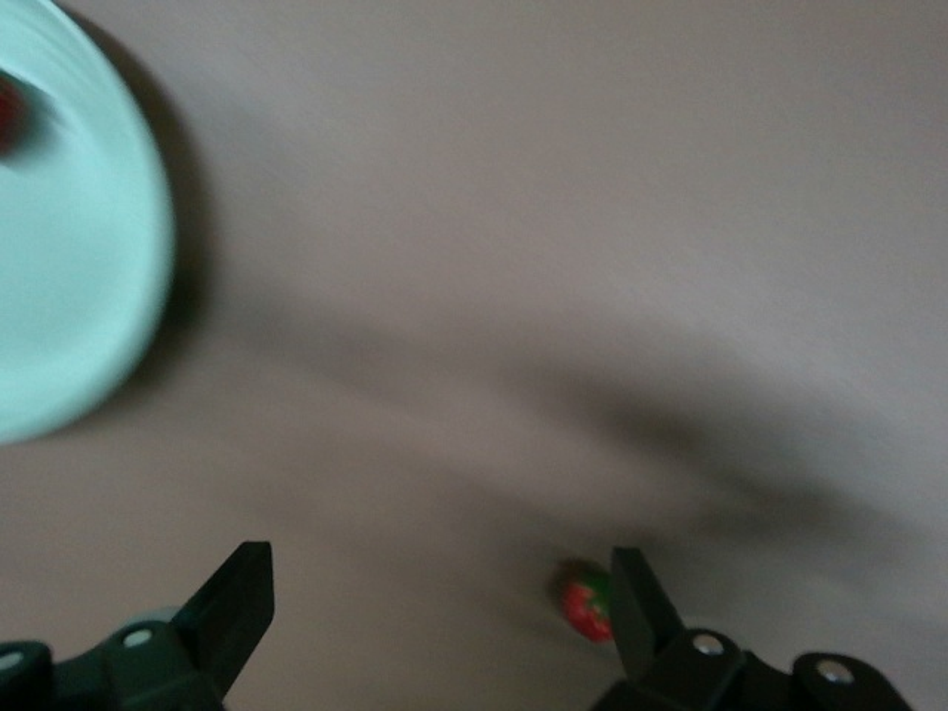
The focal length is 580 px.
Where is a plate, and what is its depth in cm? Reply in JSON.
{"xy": [86, 230], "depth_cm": 24.6}
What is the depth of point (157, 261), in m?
0.247
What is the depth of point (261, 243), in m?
0.256
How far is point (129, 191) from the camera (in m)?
0.240
